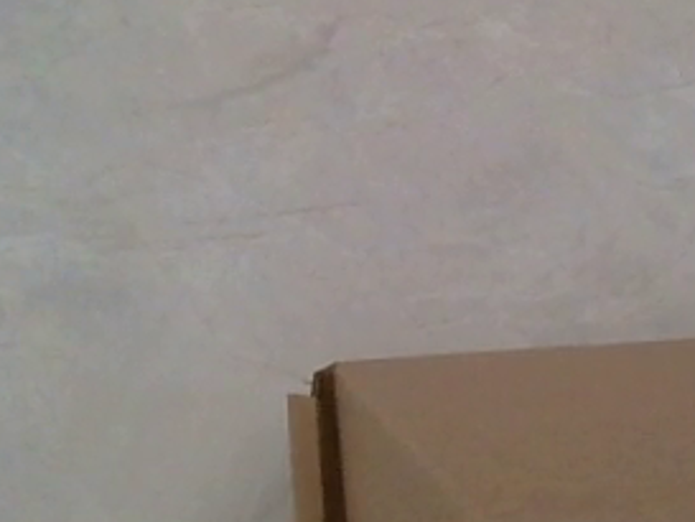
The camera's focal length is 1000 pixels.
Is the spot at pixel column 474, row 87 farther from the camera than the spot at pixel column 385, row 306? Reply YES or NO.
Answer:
YES
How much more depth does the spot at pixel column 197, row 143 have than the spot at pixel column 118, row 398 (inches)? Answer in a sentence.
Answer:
I'd say 2.1 in.
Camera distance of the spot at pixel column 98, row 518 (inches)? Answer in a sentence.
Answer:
The camera is 8.9 in from the spot at pixel column 98, row 518.
